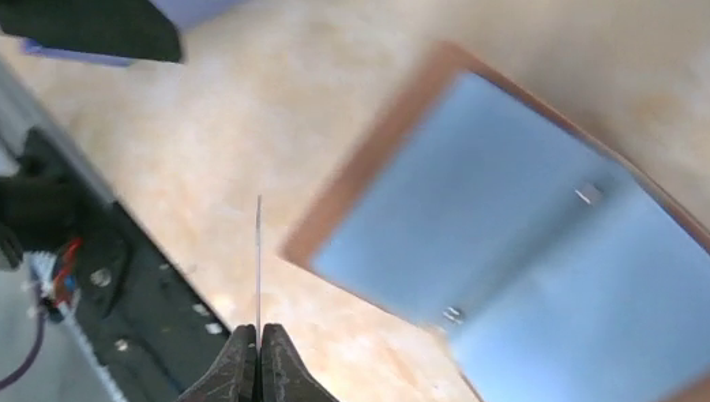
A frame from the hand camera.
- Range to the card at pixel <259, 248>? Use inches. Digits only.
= 13.2
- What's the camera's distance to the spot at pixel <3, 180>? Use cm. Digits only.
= 42.1
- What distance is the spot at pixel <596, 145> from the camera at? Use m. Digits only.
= 0.217
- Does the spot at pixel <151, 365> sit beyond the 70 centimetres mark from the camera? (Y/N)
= N
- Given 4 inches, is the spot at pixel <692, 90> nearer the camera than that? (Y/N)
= N
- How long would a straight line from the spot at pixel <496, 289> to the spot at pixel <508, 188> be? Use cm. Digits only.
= 4.5
